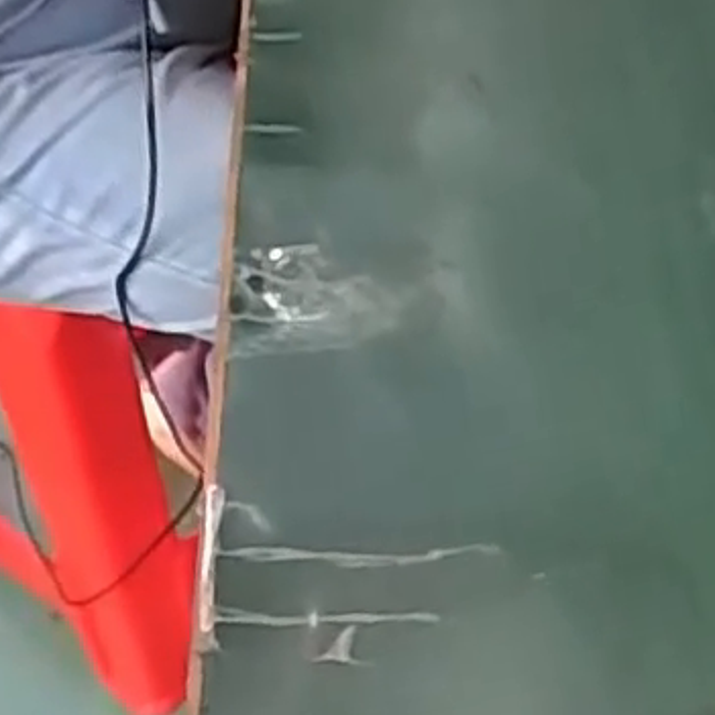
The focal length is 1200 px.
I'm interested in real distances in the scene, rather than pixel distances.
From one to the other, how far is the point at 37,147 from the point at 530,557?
0.44 m

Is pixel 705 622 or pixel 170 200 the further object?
pixel 170 200

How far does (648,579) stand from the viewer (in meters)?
0.30

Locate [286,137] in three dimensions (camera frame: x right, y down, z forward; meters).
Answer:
(-0.023, -0.074, 0.422)

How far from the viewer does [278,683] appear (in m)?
0.28

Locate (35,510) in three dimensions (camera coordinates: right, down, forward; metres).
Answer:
(-0.243, 0.119, 0.966)

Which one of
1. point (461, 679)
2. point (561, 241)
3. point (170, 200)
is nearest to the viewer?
point (461, 679)

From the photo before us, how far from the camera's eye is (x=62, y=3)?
68.2cm

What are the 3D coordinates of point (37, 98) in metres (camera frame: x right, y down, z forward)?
(-0.165, -0.135, 0.676)

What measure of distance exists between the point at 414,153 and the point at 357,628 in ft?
0.58

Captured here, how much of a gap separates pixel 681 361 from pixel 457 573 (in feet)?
0.34

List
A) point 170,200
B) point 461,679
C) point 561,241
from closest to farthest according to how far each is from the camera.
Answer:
1. point 461,679
2. point 561,241
3. point 170,200

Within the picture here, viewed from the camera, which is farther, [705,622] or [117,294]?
[117,294]

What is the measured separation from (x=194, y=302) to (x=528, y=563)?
396 mm

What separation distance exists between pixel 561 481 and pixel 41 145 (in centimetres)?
42.5

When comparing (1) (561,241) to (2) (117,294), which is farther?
(2) (117,294)

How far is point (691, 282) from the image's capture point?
1.227 ft

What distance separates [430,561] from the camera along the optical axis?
0.31 meters

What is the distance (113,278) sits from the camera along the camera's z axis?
0.67 m

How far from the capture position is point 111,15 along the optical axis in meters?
0.69

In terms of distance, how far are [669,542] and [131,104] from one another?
453mm

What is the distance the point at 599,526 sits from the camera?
0.31 meters

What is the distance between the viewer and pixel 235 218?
1.299 feet
